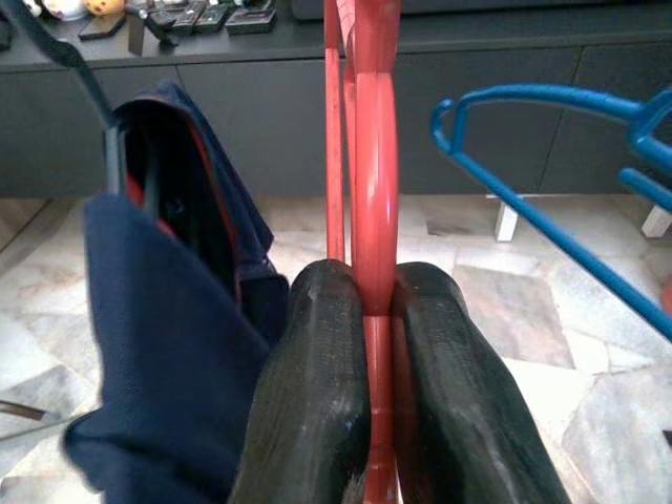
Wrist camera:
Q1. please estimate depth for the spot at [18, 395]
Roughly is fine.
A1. ~92 cm

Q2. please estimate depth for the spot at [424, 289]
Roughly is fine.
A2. ~8 cm

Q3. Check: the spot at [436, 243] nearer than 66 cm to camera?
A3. no

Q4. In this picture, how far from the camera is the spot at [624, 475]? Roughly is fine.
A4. ~74 cm

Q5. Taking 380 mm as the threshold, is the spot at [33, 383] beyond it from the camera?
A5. yes

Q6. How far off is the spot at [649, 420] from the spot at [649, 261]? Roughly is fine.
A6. ~41 cm

